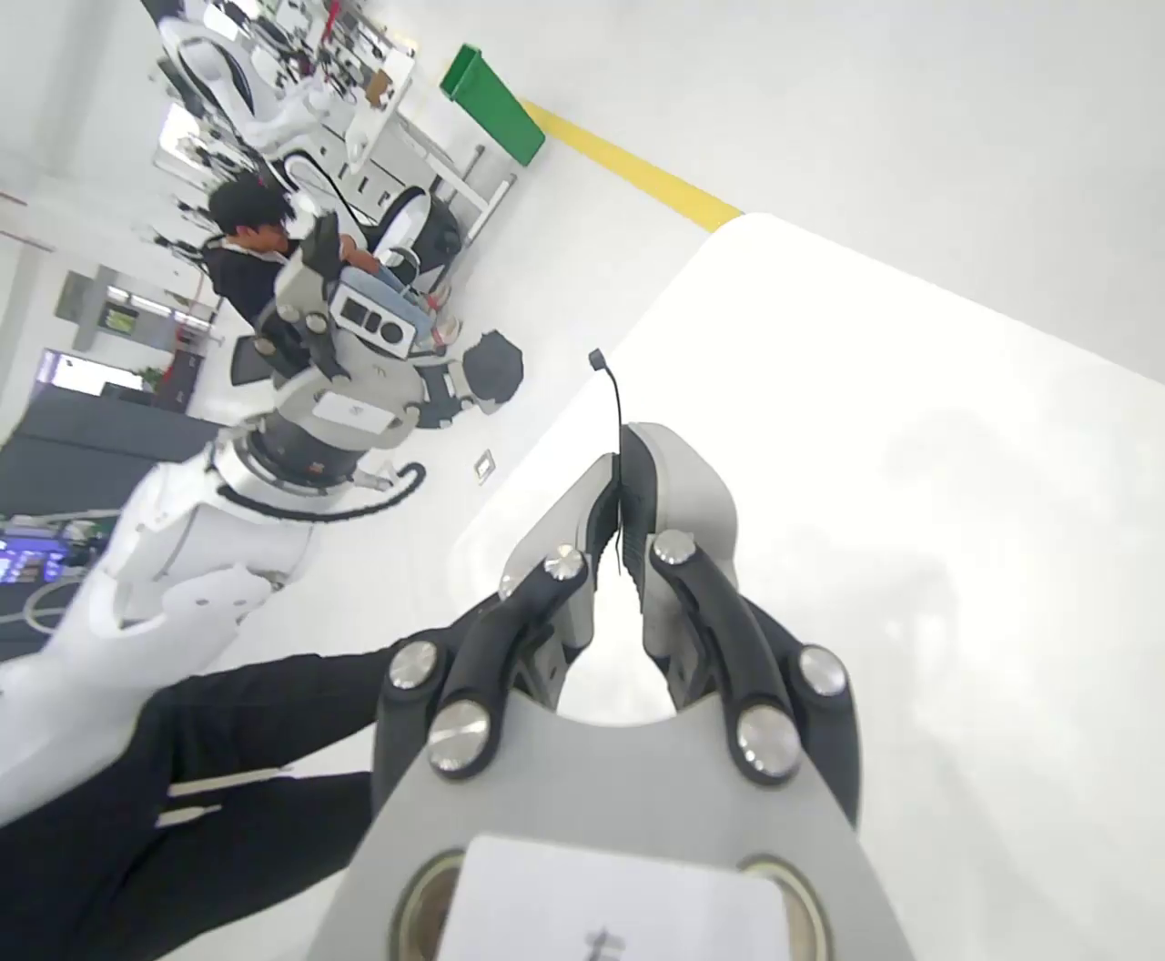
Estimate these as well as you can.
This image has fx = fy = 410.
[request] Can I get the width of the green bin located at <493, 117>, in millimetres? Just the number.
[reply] 220
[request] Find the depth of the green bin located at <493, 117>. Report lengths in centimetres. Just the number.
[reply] 205.3
